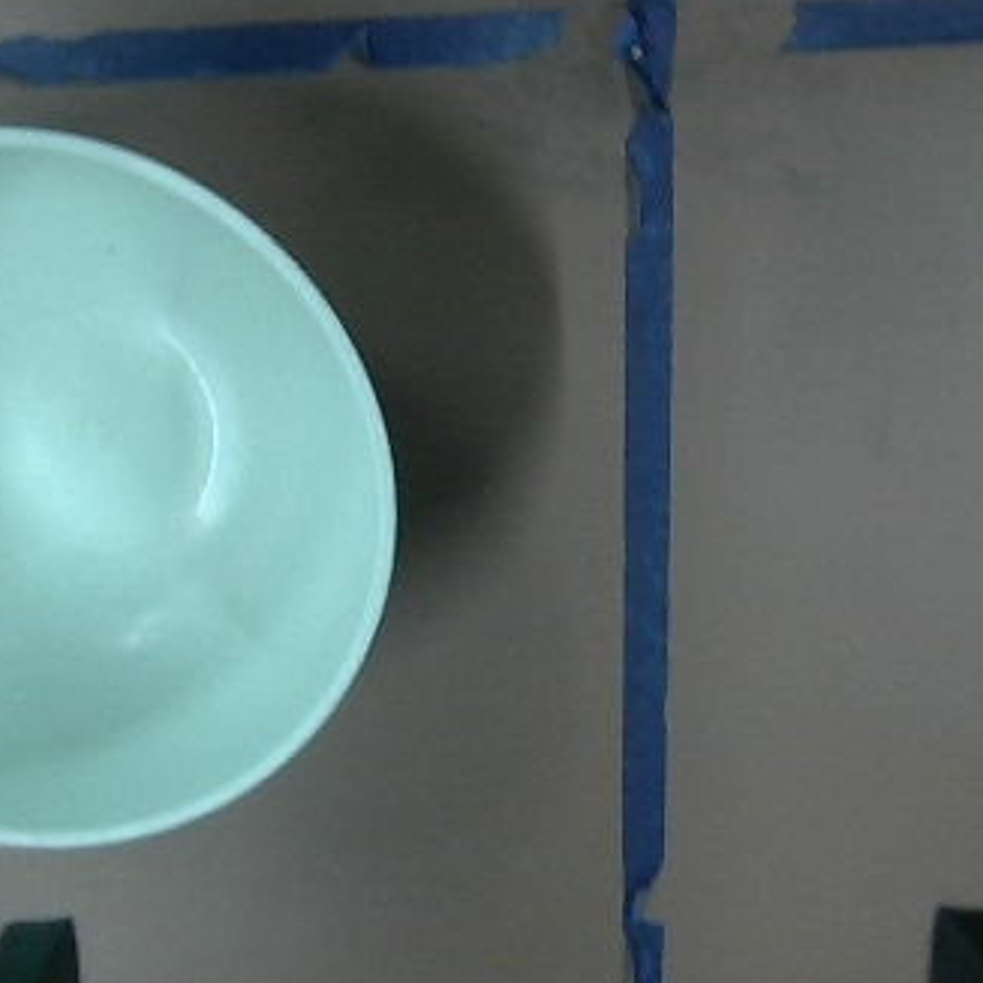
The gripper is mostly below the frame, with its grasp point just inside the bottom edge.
**Estimate the camera's range to the green bowl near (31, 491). Roughly is fine.**
I'd estimate 30 cm.

**What two moves in the plane normal to the approach direction would put the TCP in line with the green bowl? Roughly is fine.**
Adjust 9 cm left and 4 cm up.

